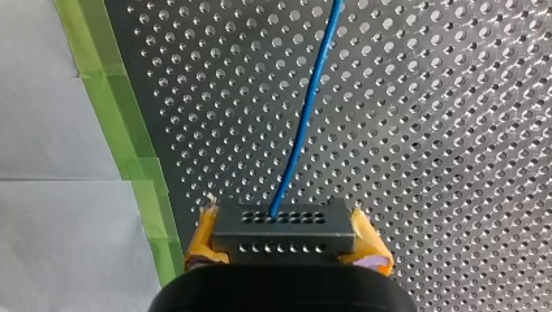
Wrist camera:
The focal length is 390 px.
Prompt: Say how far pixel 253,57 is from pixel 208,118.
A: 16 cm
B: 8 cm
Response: B

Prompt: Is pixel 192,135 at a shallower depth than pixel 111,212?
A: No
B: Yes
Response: B

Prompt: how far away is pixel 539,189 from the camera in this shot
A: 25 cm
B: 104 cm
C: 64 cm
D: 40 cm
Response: D

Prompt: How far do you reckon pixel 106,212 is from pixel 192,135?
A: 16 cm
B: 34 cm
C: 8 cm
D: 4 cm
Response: A

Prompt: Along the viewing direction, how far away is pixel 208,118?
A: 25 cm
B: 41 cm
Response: B

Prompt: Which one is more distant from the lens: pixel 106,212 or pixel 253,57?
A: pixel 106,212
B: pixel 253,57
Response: A

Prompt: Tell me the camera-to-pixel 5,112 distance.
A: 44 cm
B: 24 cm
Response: A

